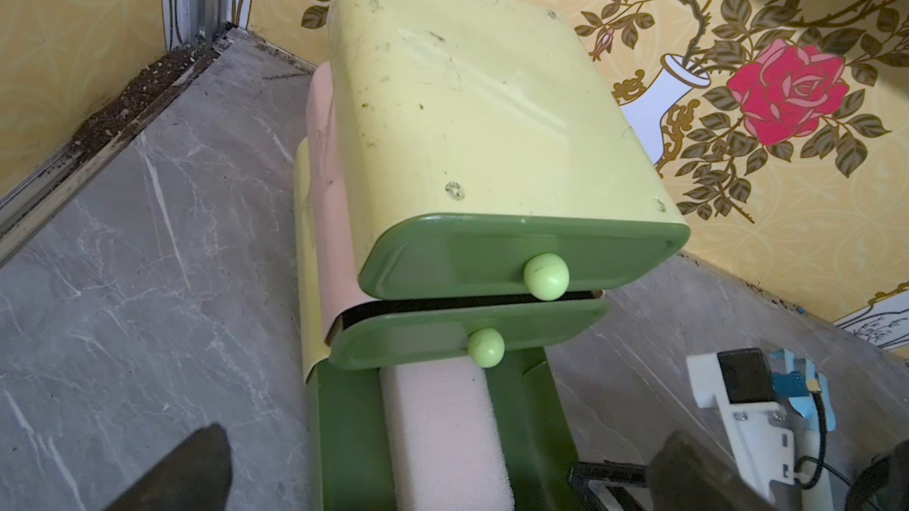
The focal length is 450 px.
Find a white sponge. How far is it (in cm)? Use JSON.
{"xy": [454, 492], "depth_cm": 28.8}
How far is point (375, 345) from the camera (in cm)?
26.2
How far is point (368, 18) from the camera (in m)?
0.253
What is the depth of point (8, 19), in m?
0.320
